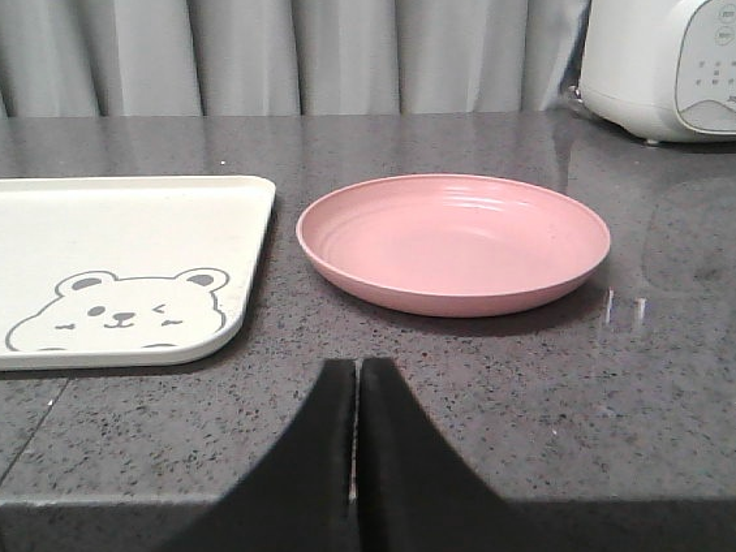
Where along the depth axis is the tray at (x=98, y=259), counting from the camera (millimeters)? 430mm
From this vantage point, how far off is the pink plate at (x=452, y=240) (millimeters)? 448mm
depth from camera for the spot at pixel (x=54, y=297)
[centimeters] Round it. 39cm
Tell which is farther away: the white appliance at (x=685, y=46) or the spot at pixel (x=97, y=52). the spot at pixel (x=97, y=52)
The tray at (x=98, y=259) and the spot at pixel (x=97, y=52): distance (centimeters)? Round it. 48cm
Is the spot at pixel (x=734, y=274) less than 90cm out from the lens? yes
